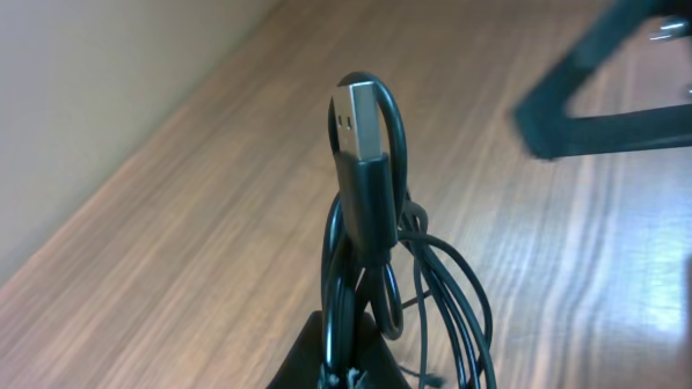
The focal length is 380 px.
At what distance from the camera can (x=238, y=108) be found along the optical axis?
62.1 centimetres

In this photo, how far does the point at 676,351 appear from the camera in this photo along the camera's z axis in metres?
0.311

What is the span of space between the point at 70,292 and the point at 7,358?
86mm

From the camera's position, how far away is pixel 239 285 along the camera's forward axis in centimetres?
42.0

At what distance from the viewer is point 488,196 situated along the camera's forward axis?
433 mm

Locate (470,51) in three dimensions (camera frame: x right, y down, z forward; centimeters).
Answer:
(19.8, -22.8, 60.0)

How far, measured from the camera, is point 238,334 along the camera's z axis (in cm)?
38.7

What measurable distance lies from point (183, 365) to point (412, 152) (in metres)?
0.360

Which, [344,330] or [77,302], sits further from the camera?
[77,302]

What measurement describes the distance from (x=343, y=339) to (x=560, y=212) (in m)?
0.402

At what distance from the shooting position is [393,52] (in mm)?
635

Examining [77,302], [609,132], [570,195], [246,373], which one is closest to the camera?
[609,132]

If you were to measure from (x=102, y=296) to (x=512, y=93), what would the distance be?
1.953 feet

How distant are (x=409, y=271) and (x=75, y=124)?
0.503 m

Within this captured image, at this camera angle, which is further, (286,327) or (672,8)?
(286,327)

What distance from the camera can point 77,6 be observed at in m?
0.492

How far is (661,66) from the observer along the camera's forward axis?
0.508 m

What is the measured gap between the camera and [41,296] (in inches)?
18.11

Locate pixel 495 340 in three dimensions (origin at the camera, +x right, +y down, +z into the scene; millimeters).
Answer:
(136, 134, 340)

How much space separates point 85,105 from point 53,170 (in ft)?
0.331

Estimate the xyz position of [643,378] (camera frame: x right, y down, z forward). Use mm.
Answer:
(243, 150, 303)

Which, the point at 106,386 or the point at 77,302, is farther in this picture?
the point at 77,302

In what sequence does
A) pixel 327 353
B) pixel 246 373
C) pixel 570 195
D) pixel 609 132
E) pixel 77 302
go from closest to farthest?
pixel 327 353 → pixel 609 132 → pixel 246 373 → pixel 570 195 → pixel 77 302
